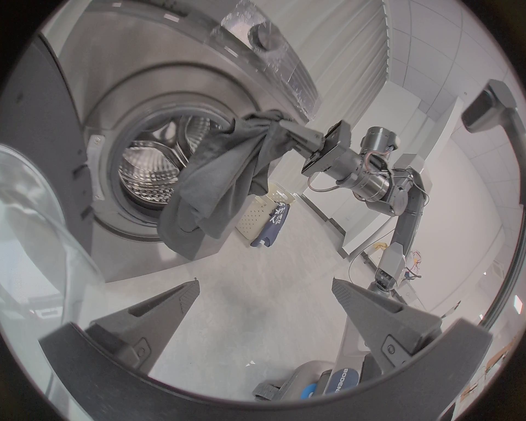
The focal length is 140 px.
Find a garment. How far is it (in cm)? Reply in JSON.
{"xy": [227, 168], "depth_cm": 16.9}
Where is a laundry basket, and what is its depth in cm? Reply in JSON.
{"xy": [251, 224], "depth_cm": 91.6}
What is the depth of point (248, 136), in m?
0.168
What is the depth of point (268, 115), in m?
0.173
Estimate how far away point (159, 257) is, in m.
0.421
